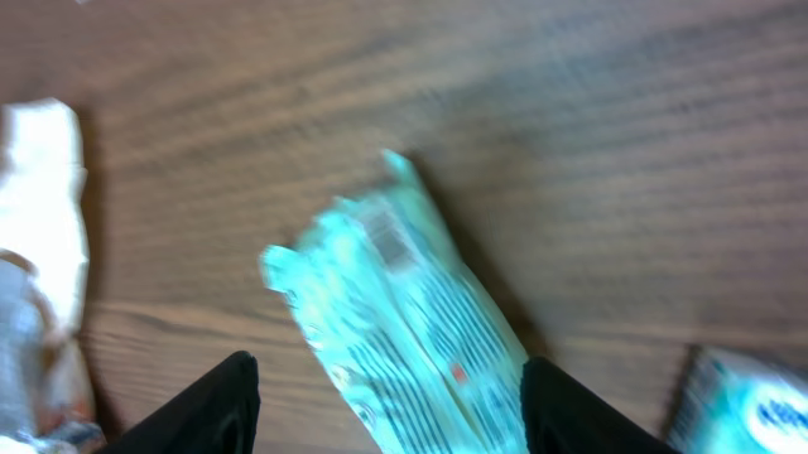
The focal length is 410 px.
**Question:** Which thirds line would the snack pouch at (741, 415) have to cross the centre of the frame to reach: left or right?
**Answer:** Left

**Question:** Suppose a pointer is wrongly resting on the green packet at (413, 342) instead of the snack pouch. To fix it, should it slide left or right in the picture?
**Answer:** Right

